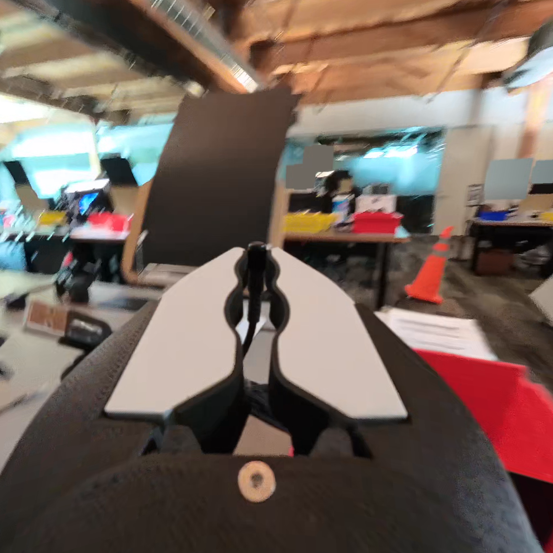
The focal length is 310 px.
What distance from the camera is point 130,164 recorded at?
200.1cm

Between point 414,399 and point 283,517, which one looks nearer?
point 283,517

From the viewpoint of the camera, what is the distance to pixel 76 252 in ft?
8.11

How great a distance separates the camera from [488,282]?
3.76m

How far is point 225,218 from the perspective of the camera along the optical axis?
59.4cm

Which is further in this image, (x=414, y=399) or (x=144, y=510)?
(x=414, y=399)

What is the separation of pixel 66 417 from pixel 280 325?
0.201 feet

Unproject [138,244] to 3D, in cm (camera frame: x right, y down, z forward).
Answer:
(-29.0, -6.7, 62.2)

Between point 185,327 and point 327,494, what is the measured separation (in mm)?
52

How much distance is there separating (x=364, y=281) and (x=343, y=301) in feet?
12.31

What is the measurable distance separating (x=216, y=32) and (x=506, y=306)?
417.0 cm

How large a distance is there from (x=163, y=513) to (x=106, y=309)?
881 millimetres

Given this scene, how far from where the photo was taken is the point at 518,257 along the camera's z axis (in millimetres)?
4613

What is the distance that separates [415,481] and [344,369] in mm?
27

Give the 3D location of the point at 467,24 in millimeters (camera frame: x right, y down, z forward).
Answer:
(2621, -3501, 4347)

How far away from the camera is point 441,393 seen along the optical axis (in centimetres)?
7.3

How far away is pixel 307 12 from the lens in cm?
384.1

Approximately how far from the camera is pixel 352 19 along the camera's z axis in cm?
375.8

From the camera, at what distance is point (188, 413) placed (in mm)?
65

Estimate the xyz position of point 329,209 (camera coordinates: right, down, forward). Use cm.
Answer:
(48.0, -62.9, 287.5)
